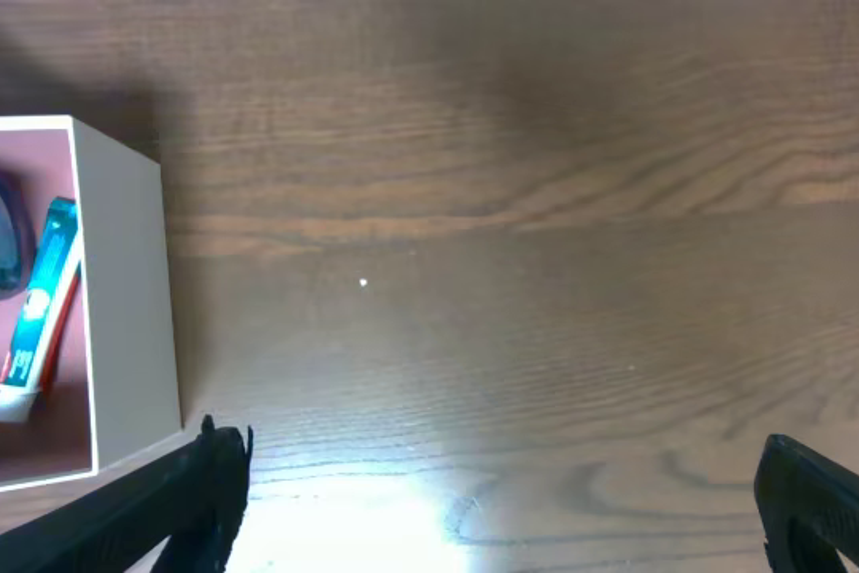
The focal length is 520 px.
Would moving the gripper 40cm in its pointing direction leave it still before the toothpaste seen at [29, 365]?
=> No.
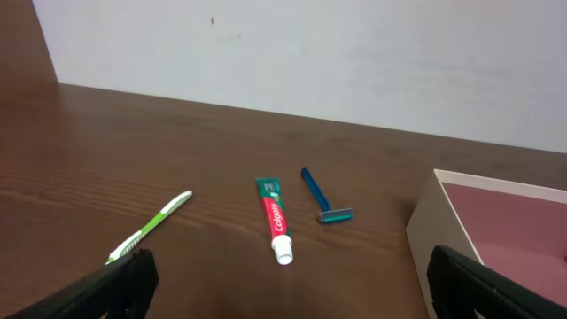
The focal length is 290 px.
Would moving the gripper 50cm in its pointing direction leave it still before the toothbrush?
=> No.
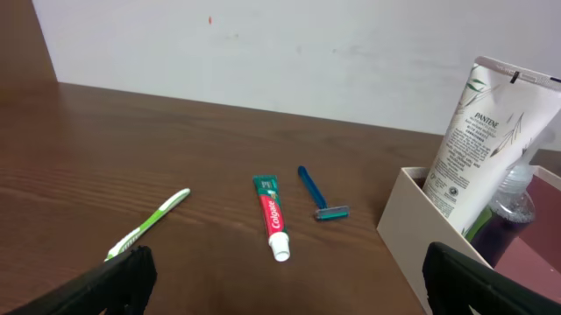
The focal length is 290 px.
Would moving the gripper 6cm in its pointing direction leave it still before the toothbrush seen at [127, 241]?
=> Yes.
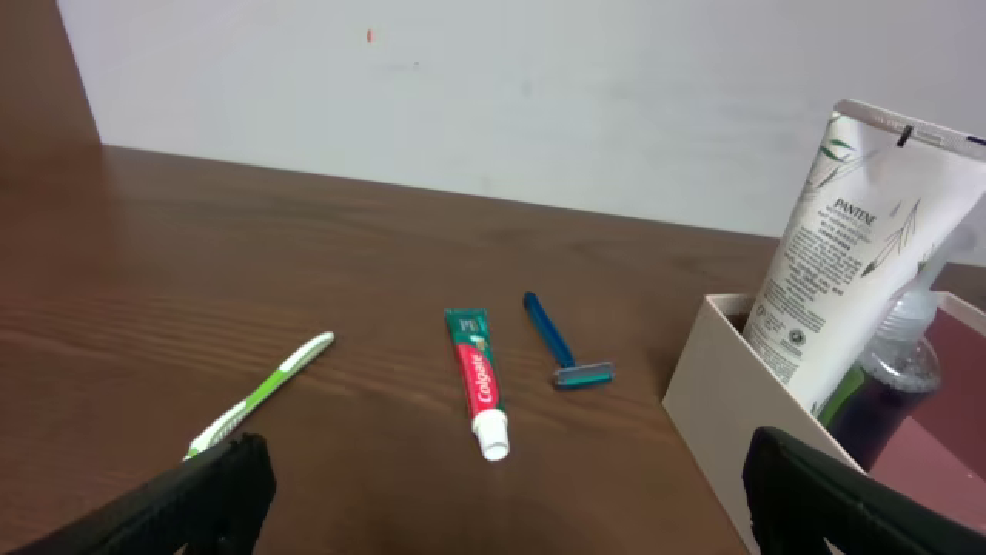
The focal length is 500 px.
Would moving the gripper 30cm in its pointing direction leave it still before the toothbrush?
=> No.
